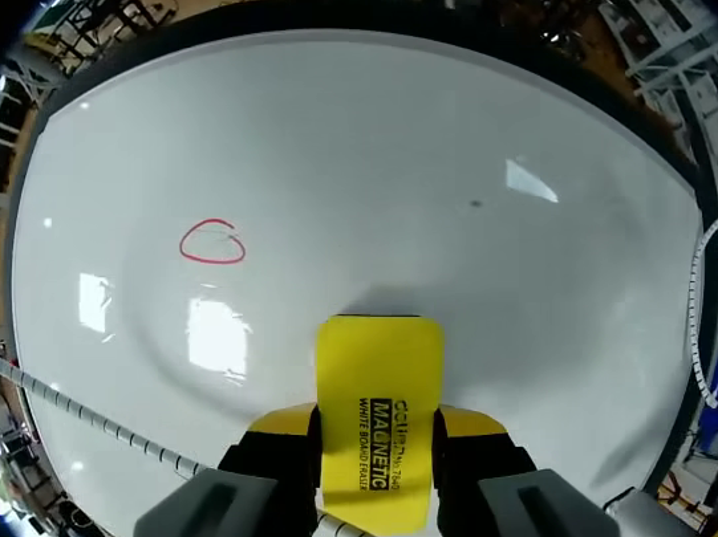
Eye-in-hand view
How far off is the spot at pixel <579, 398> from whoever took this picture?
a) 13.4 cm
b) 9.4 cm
a
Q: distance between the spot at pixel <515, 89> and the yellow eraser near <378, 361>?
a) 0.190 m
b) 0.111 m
a
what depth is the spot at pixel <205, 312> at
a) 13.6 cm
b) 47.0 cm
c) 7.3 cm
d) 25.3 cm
a
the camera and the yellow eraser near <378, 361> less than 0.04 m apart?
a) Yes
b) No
b
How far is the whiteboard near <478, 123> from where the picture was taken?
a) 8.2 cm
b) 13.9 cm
b
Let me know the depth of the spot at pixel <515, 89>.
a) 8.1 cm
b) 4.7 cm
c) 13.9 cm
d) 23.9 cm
c
